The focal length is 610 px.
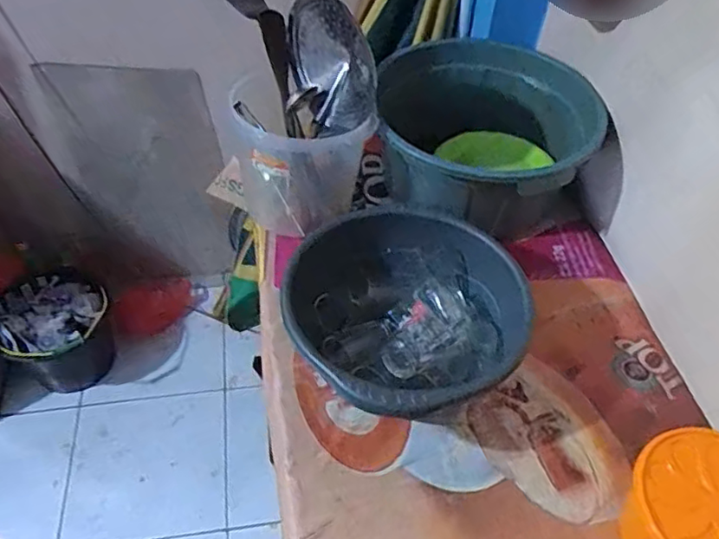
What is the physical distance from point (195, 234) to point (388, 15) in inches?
34.98

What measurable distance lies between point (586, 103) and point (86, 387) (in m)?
1.466

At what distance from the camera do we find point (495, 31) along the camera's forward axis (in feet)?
4.409

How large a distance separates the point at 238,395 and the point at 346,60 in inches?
41.08

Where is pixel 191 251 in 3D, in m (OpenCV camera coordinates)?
(-0.530, -0.056, 1.932)

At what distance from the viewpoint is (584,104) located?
118.3 cm

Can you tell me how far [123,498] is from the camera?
1.554m

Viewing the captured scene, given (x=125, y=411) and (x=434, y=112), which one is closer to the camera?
(x=434, y=112)

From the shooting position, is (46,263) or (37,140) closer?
(37,140)

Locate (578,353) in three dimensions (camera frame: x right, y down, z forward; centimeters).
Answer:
(34.9, 13.4, 97.6)

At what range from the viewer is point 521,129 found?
1258mm

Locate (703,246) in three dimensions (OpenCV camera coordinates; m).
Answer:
(0.501, -0.033, 0.889)

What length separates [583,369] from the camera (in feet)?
3.134

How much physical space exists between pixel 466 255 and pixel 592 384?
27.8cm

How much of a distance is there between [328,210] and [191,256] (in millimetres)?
880

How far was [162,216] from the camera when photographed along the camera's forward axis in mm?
1848

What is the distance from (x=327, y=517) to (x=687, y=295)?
61.3 centimetres

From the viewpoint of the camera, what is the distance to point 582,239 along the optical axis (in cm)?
116.4

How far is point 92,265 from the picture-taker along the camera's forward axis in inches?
75.32

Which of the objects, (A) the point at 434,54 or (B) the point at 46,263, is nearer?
(A) the point at 434,54

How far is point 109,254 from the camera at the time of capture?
189.8 cm

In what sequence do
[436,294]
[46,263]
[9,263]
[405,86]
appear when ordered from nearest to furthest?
[436,294]
[405,86]
[9,263]
[46,263]

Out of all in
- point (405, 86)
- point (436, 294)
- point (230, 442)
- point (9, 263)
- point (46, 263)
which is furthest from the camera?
point (46, 263)
